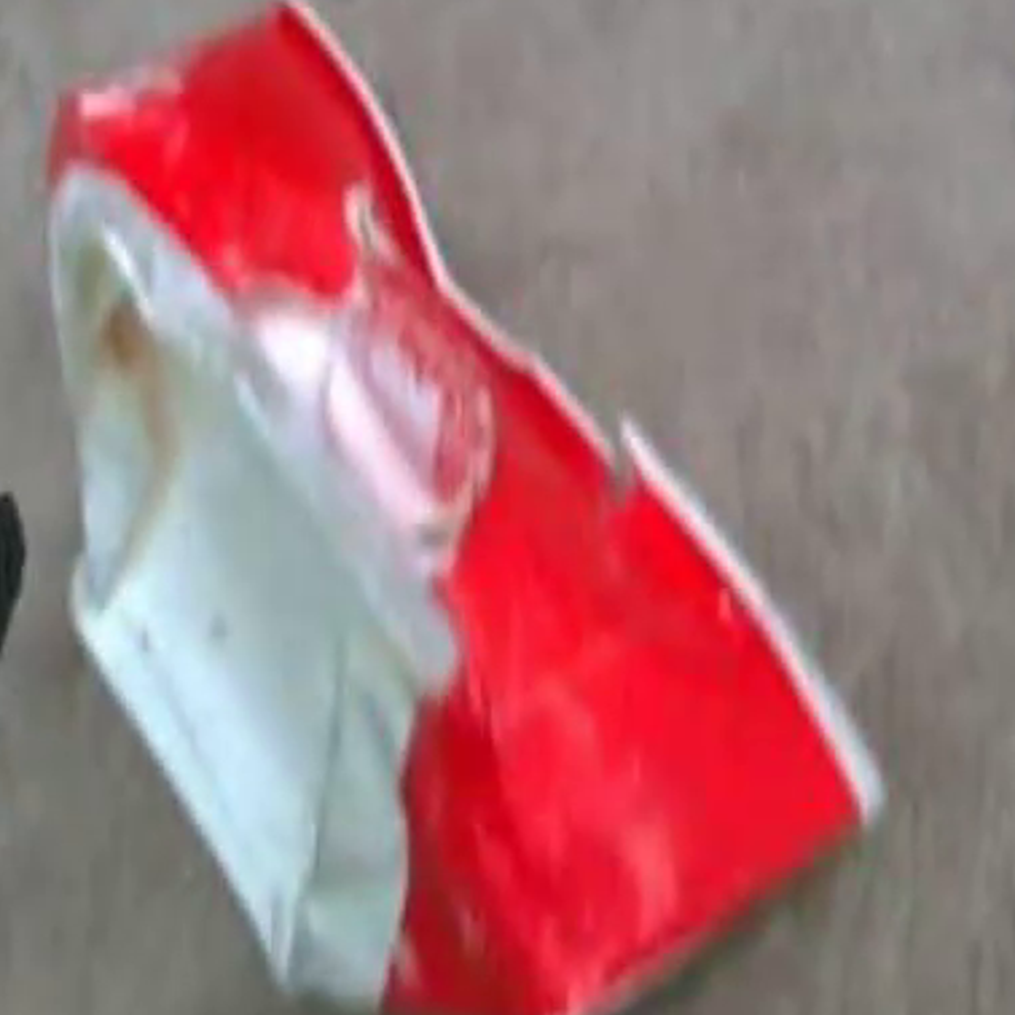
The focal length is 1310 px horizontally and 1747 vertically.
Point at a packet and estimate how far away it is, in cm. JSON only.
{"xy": [422, 575], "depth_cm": 18.2}
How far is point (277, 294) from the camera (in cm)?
20.1
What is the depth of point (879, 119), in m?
0.271
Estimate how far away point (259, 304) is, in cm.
20.0
